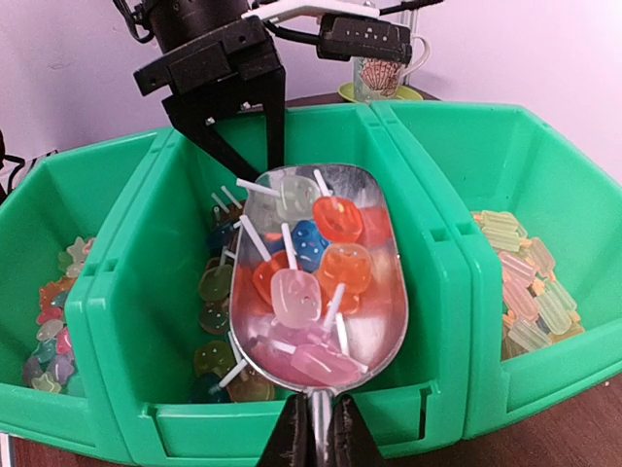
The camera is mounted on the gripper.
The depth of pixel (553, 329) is 154 mm.
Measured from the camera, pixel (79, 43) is 359 mm away.
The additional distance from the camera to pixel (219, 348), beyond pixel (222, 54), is 20 mm.
